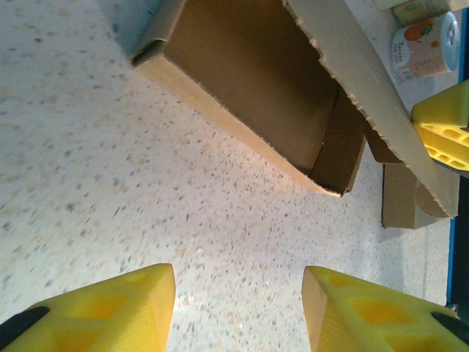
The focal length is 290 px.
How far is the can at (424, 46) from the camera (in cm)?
38.0
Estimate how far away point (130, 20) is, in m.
0.170
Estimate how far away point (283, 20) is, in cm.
25.0
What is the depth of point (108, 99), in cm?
16.3
